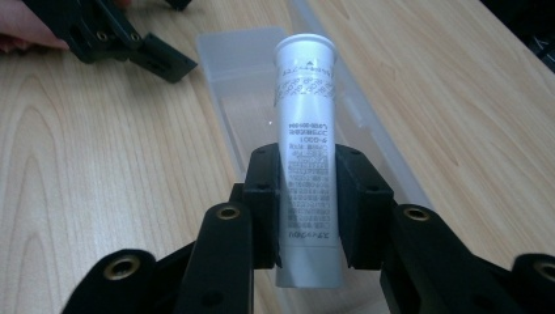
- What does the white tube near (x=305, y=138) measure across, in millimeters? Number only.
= 19
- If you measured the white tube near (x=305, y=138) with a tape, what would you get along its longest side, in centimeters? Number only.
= 9.2
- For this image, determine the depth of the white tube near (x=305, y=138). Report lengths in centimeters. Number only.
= 9.7
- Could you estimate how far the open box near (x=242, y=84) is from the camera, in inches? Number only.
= 8.2
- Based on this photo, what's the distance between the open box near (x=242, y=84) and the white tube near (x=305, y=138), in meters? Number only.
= 0.127
